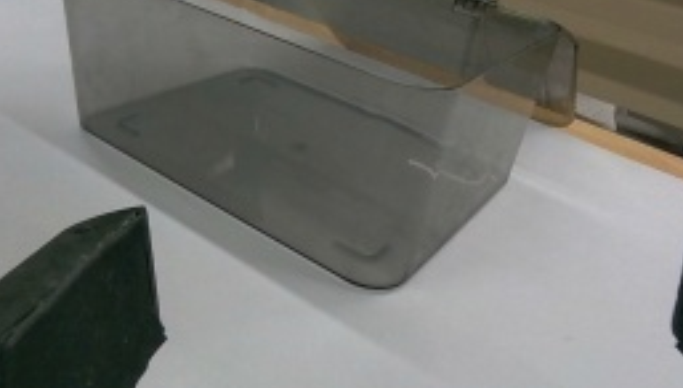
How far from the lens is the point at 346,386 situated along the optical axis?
8.36 inches

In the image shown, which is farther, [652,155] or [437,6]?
[652,155]

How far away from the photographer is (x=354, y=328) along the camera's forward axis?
0.238 m

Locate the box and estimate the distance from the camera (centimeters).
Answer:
(293, 142), 24.6 centimeters

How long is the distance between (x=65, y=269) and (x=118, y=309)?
0.48 inches

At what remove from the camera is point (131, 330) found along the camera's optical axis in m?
0.085

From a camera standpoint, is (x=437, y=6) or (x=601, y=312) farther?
(x=437, y=6)

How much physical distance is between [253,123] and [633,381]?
0.193 meters

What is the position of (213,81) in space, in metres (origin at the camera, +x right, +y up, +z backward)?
(-0.057, 0.050, -0.260)

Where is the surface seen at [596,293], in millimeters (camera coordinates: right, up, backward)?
(125, -49, -277)

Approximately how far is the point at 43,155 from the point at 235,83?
133mm

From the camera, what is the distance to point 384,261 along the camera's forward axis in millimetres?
251

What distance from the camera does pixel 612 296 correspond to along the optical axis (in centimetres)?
27.6

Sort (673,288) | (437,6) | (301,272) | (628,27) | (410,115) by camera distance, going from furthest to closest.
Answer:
(628,27) → (437,6) → (673,288) → (301,272) → (410,115)

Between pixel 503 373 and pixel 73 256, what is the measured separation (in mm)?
191

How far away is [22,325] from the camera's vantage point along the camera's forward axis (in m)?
0.062

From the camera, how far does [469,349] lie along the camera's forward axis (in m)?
0.235

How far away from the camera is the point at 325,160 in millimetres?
240
